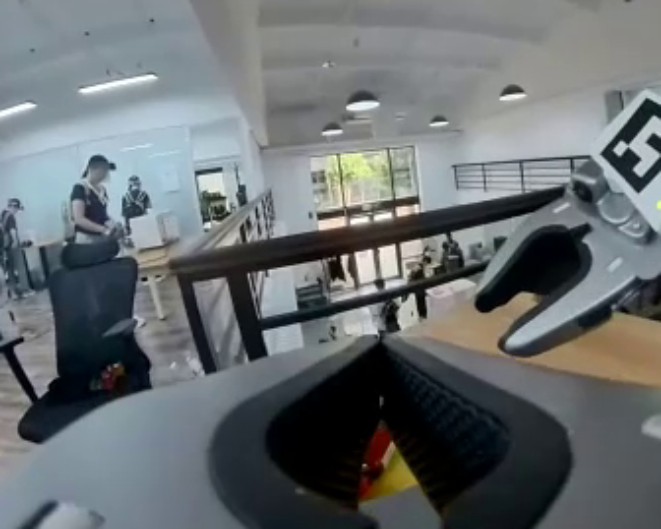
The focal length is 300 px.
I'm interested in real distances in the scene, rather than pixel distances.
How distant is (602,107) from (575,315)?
7069mm

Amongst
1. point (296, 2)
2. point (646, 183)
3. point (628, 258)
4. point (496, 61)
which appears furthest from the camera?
point (496, 61)

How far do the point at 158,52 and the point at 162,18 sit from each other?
1099 millimetres

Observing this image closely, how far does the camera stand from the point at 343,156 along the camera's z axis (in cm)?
717.3

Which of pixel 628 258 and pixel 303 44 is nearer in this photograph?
pixel 628 258

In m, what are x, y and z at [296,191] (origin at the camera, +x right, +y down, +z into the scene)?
(-0.916, -1.845, 7.524)

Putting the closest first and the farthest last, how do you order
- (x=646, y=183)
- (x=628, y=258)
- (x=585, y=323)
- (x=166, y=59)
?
(x=646, y=183) < (x=628, y=258) < (x=585, y=323) < (x=166, y=59)

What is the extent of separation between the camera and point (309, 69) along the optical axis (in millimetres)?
5226

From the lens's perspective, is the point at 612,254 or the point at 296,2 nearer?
the point at 612,254

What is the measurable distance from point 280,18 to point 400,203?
17.099 ft

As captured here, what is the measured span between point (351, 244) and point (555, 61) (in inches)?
271.71

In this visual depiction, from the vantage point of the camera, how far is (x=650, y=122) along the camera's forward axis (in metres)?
0.10

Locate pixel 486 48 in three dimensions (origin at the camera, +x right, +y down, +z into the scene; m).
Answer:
(3.214, -4.489, 4.565)

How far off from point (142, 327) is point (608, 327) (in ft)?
11.51

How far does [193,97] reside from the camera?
458.3 centimetres

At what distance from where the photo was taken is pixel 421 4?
3358mm

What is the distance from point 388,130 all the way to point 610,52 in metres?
5.40

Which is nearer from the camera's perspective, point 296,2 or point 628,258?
point 628,258

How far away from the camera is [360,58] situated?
4.91 meters

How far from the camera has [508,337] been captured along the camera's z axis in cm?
18.7

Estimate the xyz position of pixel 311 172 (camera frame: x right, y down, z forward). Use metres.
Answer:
(-0.518, -2.325, 7.325)

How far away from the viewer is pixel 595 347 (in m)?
0.52

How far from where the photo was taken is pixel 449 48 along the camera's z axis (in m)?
4.64
